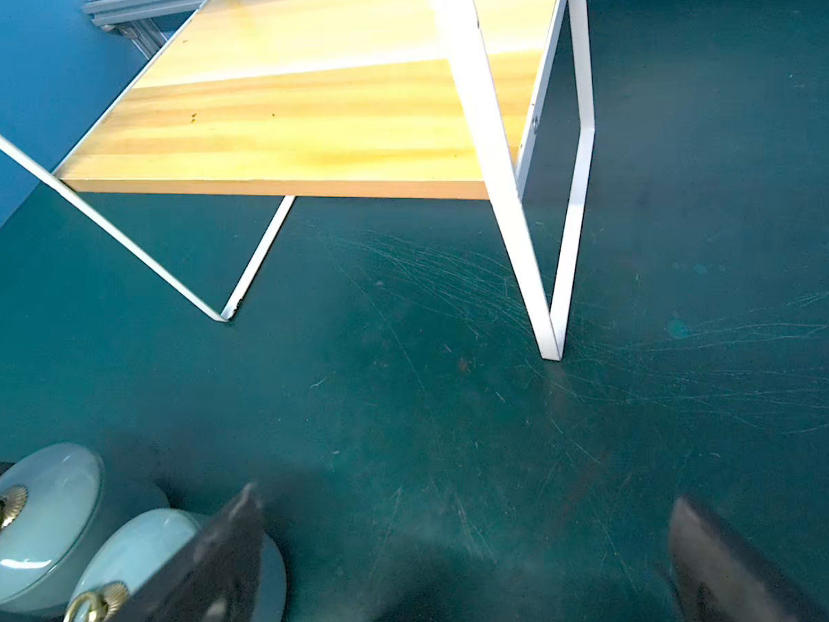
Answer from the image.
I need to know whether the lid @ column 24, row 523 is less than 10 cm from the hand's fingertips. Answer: No
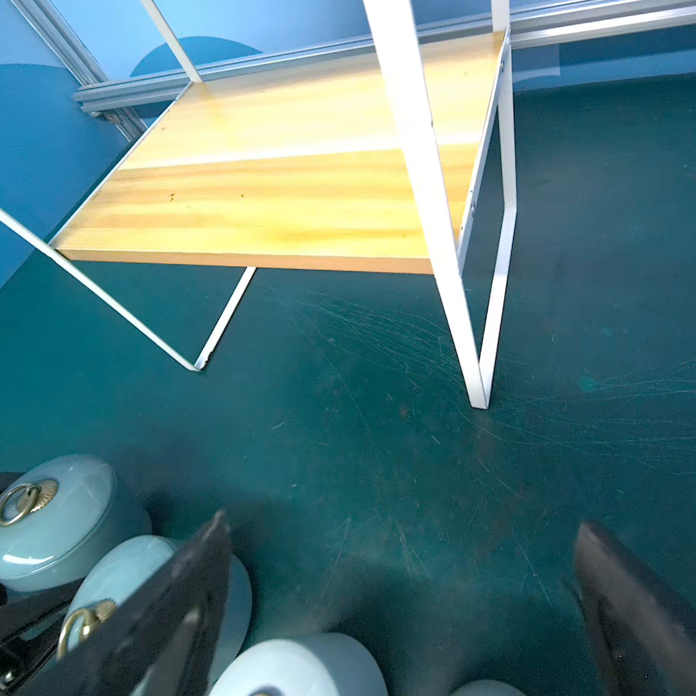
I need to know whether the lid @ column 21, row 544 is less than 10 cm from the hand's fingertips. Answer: No
